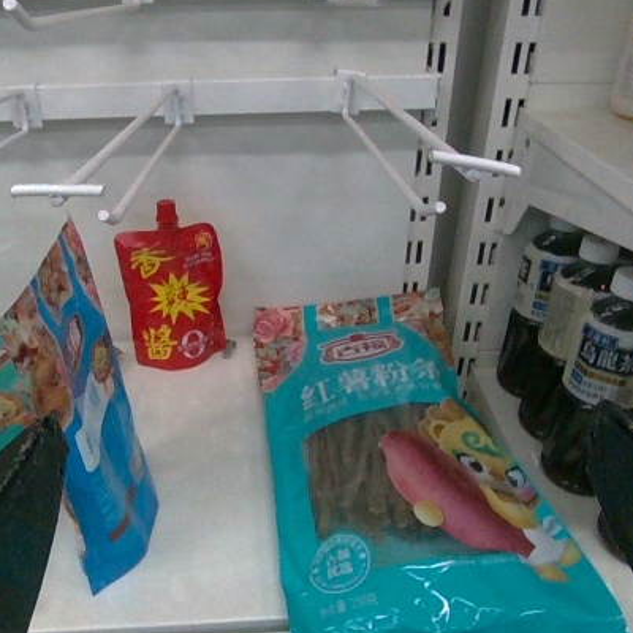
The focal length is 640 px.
- fingertips to the teal noodle bag, forward component along the approach axis only?
- 230 mm.
- lateral delta fingertips to the teal noodle bag
- Right by 100 mm.
